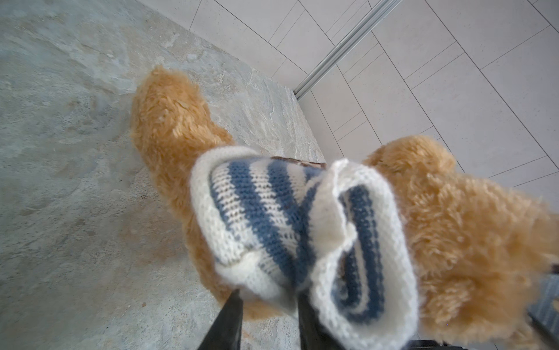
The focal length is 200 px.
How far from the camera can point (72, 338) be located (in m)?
0.153

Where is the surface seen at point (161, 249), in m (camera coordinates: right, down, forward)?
(-0.123, 0.067, 0.223)

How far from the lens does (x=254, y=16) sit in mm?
512

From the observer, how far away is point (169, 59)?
0.368 metres

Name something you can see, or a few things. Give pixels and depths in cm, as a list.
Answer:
- blue-and-white striped knitted shirt (272, 218): 7.8 cm

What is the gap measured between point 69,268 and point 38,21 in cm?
28.6

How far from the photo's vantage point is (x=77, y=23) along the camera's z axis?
0.271 metres

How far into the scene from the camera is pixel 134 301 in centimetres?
18.8

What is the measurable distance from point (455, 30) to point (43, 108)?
858 millimetres

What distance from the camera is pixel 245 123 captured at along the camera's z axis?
0.449 meters

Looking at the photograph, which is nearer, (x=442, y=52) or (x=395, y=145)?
(x=395, y=145)

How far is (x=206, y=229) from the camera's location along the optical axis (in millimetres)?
74

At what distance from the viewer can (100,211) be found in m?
0.200

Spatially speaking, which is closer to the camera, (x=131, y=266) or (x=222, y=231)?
(x=222, y=231)

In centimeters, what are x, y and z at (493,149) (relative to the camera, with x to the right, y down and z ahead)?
(56.6, -8.8, 49.0)

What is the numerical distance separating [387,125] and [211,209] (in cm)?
71.5

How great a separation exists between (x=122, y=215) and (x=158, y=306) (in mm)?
99

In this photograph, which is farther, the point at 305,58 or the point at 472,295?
the point at 305,58
